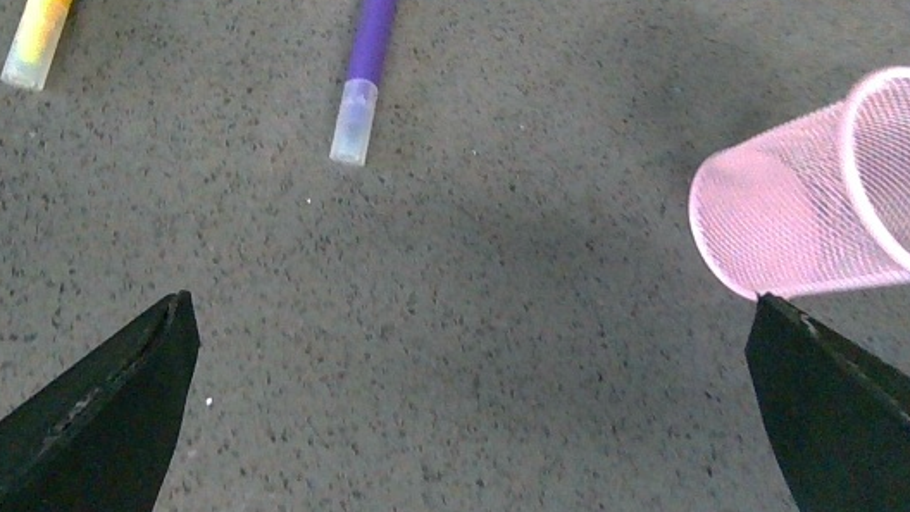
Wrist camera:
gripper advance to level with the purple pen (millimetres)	223
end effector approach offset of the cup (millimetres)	140
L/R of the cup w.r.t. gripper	right
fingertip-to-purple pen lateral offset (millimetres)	left 22
